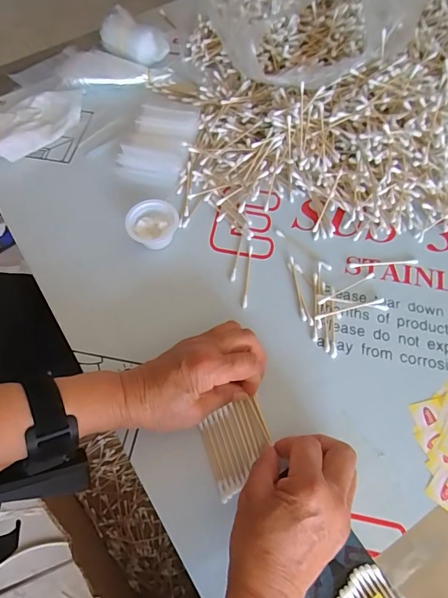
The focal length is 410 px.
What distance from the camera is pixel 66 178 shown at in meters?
0.491

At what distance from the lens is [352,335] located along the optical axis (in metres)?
0.397

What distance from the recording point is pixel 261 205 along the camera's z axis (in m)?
0.458

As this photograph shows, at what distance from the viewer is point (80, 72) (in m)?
0.525

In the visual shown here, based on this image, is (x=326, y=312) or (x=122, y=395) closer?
(x=122, y=395)

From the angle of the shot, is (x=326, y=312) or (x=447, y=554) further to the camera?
(x=326, y=312)

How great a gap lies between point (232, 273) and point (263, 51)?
0.309m

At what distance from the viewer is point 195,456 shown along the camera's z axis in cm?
34.5

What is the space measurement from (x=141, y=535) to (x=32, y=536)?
0.194 metres

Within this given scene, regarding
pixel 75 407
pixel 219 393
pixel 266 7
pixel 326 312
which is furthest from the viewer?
pixel 266 7

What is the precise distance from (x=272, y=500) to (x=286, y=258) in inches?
9.35

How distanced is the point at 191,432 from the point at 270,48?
0.477 metres

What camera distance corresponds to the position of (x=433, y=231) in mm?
442

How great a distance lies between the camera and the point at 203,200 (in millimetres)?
458

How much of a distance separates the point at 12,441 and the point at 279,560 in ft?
0.629

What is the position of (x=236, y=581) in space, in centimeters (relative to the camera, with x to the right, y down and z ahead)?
(0.8, 17.9, 25.6)

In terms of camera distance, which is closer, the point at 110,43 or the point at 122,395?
the point at 122,395

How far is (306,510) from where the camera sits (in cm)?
26.4

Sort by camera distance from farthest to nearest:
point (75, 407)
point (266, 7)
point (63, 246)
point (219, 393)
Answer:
point (266, 7)
point (63, 246)
point (219, 393)
point (75, 407)

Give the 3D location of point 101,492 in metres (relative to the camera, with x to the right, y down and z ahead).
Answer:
(-0.221, 0.349, 0.730)

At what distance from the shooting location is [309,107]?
1.456 feet

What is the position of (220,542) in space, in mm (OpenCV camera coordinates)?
(-3, 195, 324)

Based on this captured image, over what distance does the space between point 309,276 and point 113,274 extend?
210 millimetres
